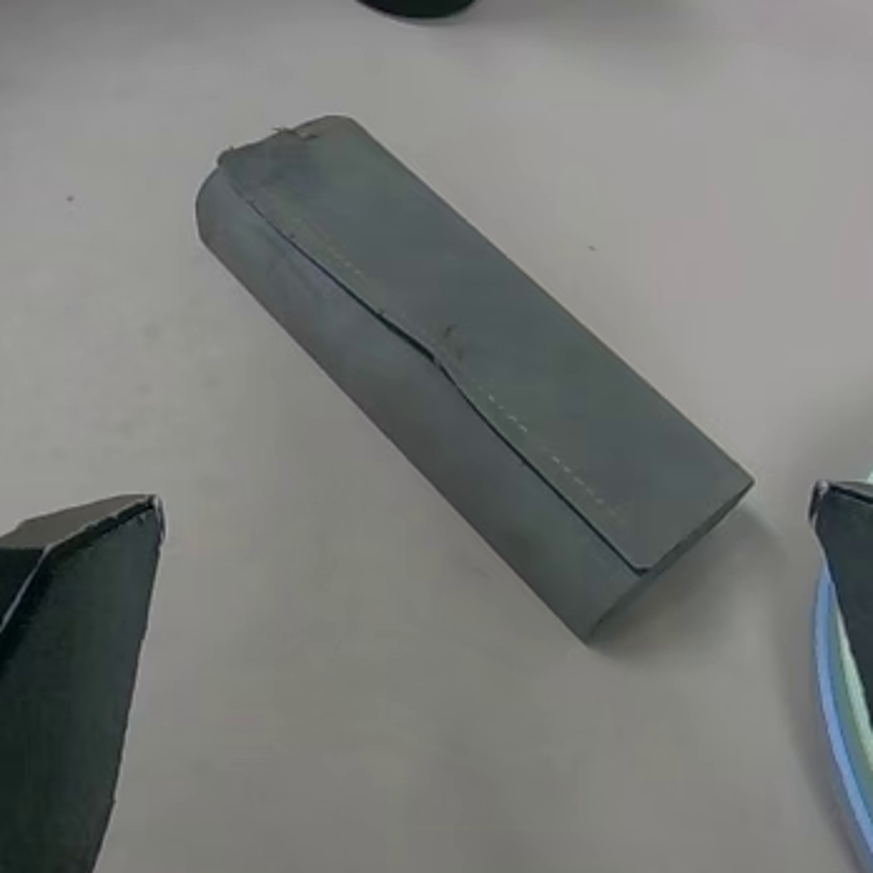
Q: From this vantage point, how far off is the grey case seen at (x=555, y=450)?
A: About 21.7 centimeters
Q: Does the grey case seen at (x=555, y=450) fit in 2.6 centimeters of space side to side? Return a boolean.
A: False
